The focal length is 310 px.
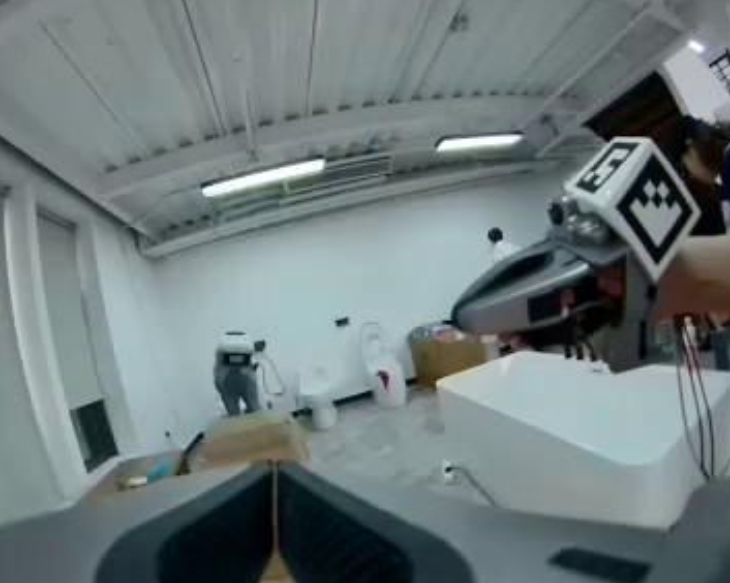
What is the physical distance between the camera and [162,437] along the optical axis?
7.344 feet

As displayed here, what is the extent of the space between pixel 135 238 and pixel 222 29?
2.380 metres

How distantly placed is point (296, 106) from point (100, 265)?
2.003 meters

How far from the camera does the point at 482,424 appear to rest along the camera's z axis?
1504 millimetres

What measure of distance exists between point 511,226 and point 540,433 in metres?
3.990

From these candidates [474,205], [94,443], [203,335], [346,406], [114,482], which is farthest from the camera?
[474,205]

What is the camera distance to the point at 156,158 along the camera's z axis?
6.369 feet

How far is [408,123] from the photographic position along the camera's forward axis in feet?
8.478

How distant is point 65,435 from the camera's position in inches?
43.07

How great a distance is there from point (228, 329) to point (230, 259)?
833mm

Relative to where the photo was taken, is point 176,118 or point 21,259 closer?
point 21,259

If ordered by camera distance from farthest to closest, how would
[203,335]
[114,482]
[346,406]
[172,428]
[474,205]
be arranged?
[474,205]
[346,406]
[203,335]
[172,428]
[114,482]

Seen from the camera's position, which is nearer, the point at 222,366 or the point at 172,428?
the point at 222,366

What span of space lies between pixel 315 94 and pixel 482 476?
2.654m

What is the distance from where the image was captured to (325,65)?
1823 millimetres

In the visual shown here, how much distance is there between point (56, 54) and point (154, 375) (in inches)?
104.45

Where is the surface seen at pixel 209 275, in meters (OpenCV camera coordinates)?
(-1.765, -0.199, 3.286)

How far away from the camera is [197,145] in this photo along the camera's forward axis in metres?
2.039

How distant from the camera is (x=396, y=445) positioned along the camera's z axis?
2364 mm

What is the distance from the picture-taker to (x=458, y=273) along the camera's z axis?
13.712 ft

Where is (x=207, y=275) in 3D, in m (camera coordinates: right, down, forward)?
(-1.788, -0.200, 3.278)

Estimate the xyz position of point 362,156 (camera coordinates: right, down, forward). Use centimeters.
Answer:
(1.9, -134.7, 304.7)

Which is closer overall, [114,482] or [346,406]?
[114,482]
